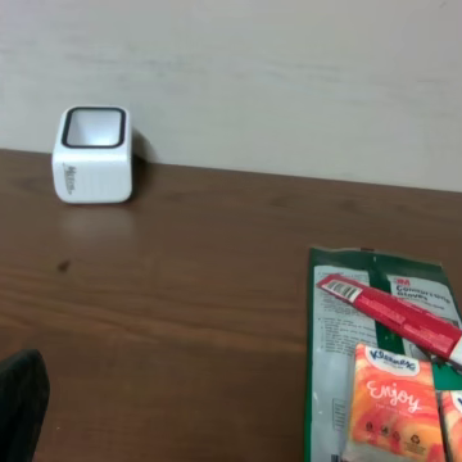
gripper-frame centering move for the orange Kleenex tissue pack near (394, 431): right by 7.9 cm / down by 12.2 cm
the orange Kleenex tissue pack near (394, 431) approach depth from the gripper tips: 8.8 cm
